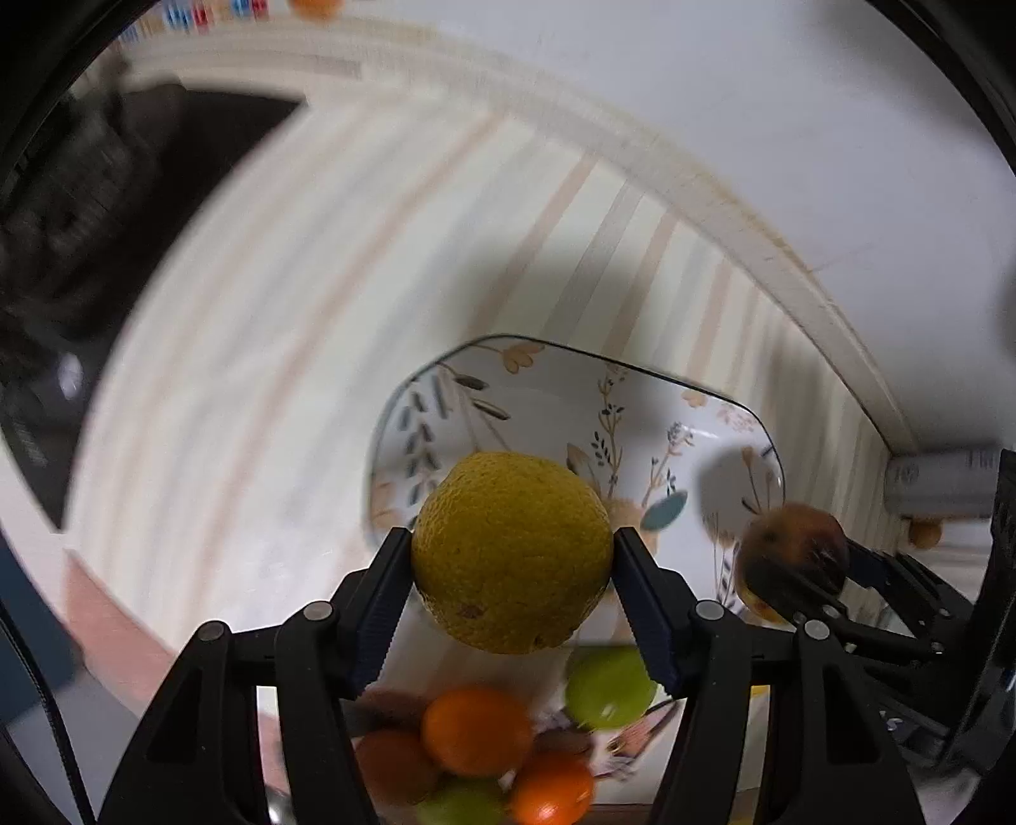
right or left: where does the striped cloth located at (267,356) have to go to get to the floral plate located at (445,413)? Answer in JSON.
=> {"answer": "right"}
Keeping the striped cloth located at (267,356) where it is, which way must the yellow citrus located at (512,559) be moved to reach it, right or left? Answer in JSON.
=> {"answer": "left"}
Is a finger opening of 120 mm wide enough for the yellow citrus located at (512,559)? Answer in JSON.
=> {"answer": true}
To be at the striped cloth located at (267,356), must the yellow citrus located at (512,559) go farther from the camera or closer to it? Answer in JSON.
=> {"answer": "farther"}
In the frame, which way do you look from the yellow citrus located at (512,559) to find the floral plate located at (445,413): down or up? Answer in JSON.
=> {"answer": "up"}
